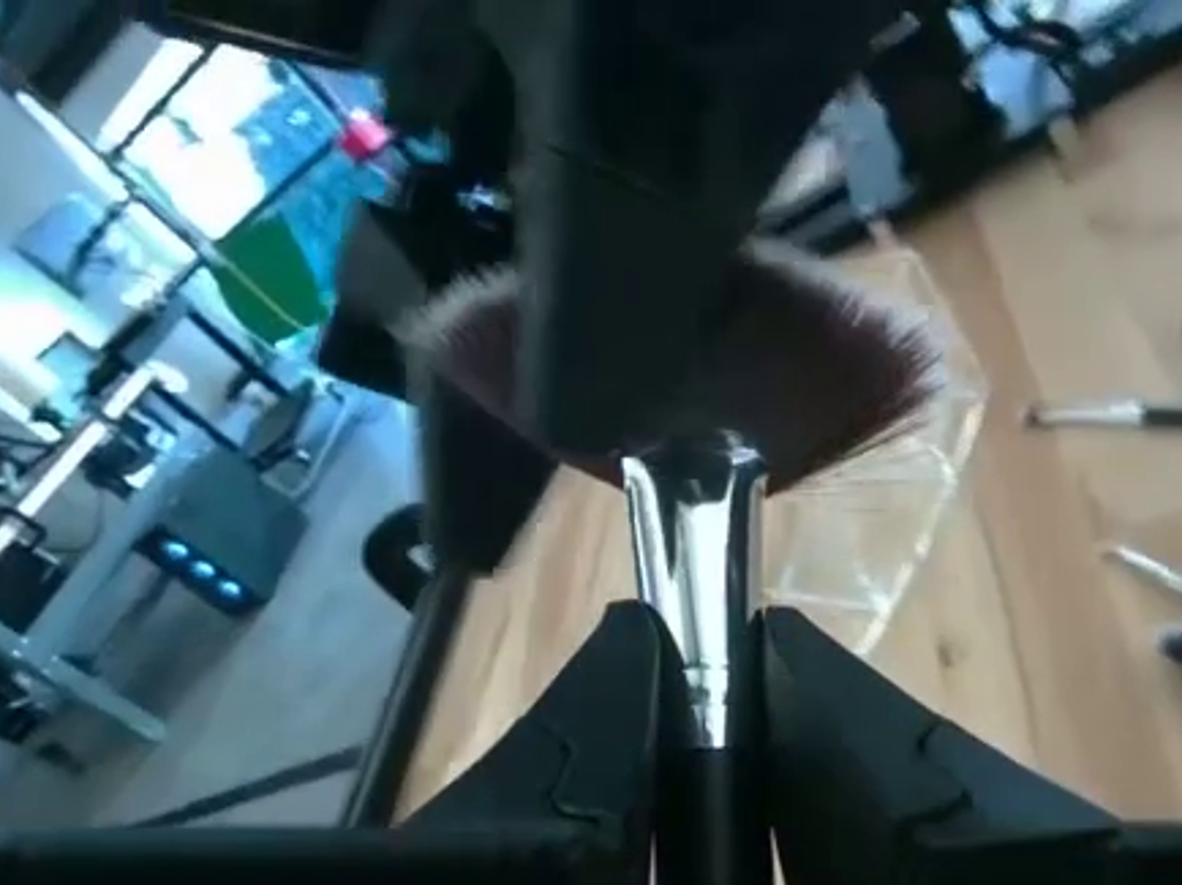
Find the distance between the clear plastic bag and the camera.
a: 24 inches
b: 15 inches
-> b
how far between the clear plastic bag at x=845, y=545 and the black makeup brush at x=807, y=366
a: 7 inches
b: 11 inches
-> b
